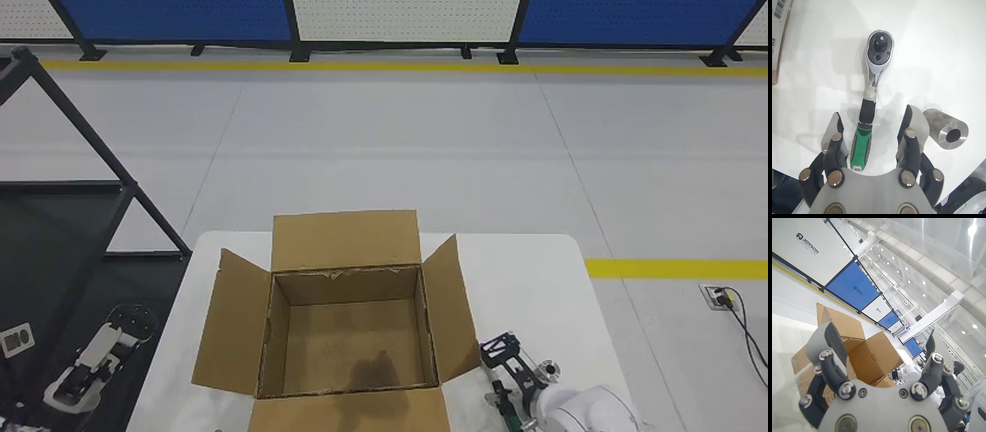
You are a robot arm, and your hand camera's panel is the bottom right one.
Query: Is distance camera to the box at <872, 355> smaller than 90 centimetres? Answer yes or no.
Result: Yes
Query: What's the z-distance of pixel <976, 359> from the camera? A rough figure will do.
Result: I'd estimate 536 centimetres.
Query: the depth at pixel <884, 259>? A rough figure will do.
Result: Roughly 757 centimetres from the viewpoint.
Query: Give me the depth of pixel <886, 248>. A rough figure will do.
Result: Estimated at 686 centimetres.
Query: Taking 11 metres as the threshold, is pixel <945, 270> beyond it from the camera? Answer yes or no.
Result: No
